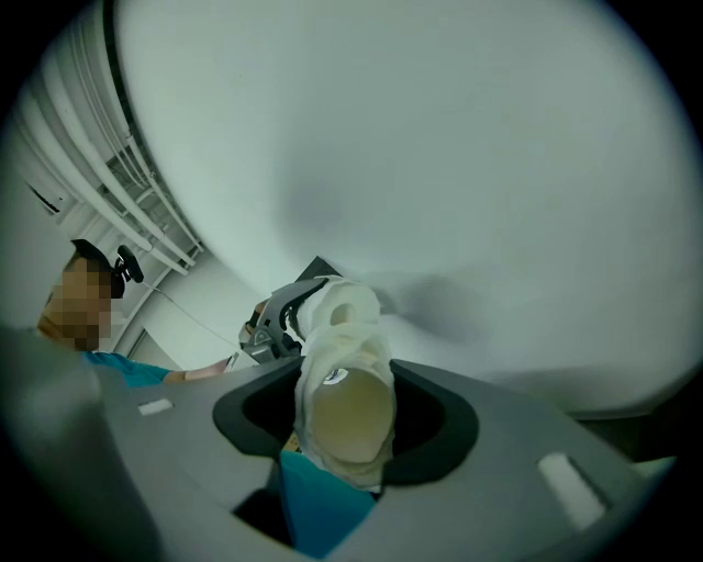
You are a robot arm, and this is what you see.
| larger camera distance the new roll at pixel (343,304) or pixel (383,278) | pixel (383,278) |
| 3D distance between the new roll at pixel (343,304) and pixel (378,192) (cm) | 13.5 |
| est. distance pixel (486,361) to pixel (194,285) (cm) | 298.7 |
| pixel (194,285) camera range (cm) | 188.4 |
